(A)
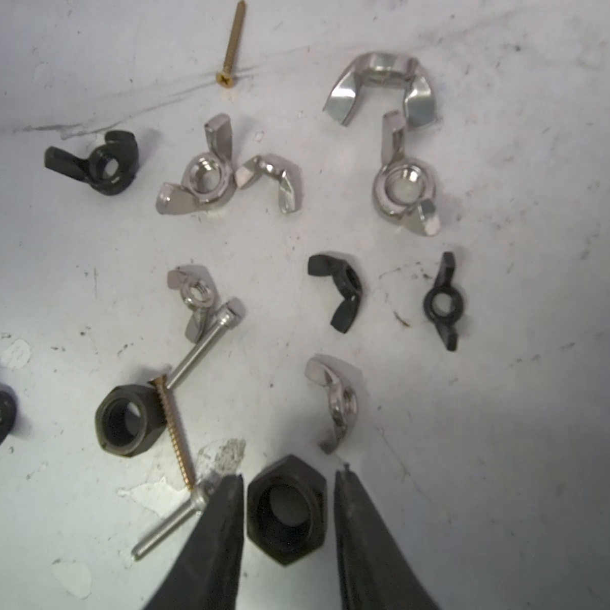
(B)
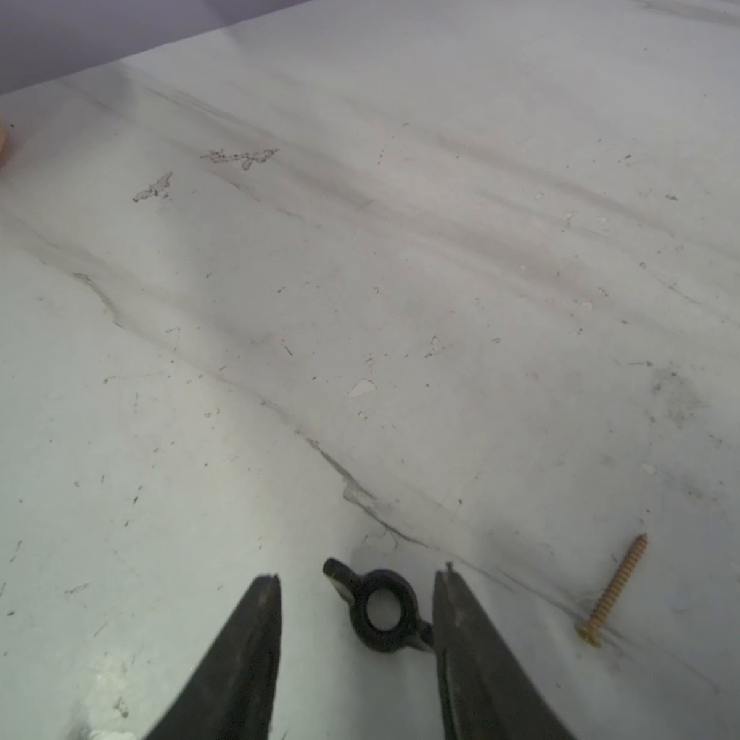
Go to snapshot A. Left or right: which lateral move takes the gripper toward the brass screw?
left
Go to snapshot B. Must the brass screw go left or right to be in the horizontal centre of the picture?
left
